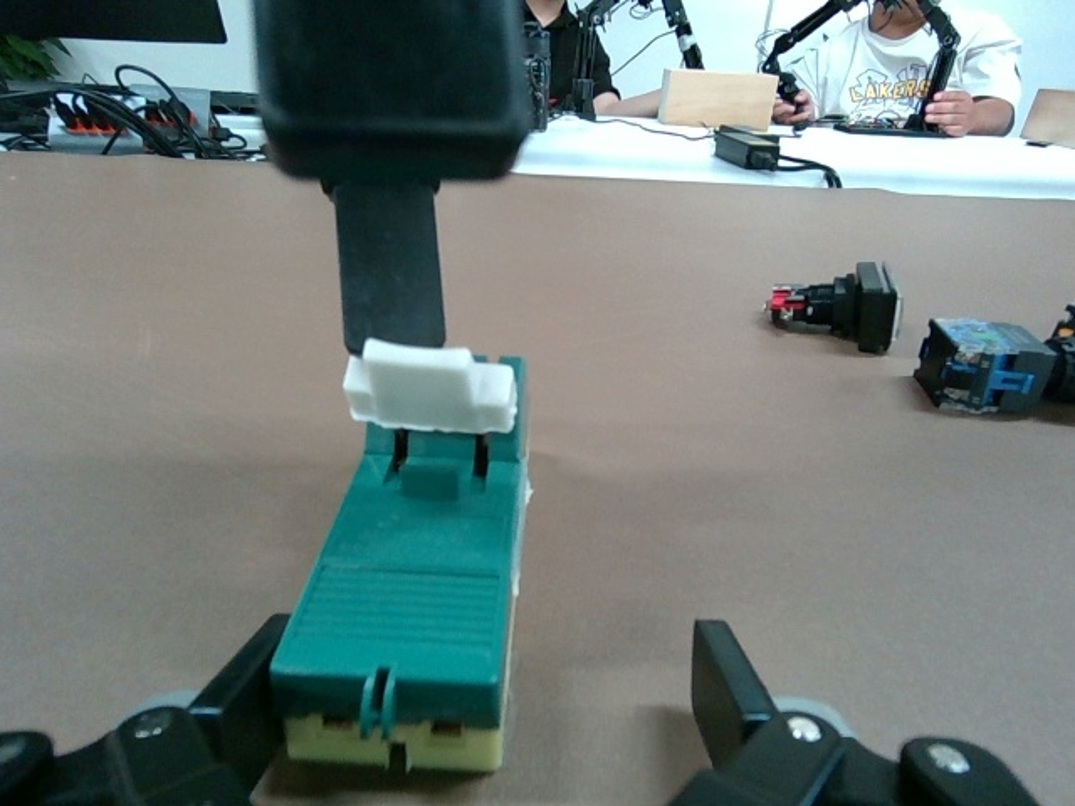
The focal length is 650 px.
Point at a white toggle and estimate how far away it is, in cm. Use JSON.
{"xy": [427, 385], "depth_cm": 14.3}
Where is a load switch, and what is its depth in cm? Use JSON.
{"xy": [420, 570], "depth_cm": 14.1}
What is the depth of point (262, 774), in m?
0.129
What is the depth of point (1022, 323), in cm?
37.6
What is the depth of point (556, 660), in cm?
15.8
